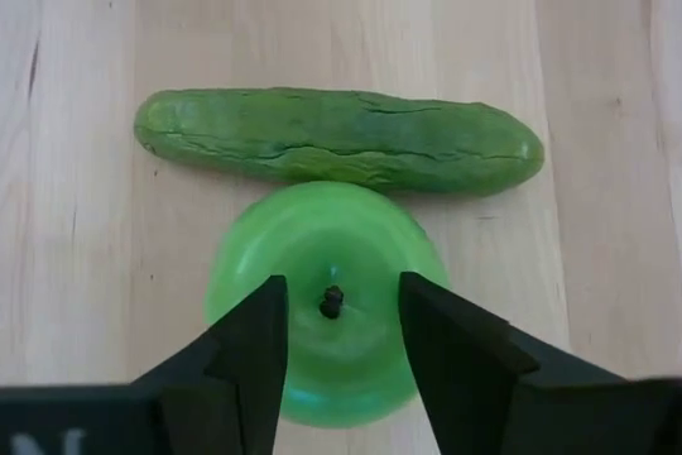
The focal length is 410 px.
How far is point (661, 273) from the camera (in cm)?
16.5
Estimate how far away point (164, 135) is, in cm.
16.4
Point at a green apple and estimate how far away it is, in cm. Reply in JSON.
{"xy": [323, 297], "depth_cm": 11.4}
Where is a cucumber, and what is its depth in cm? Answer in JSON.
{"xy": [339, 140], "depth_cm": 14.6}
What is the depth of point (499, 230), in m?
0.171
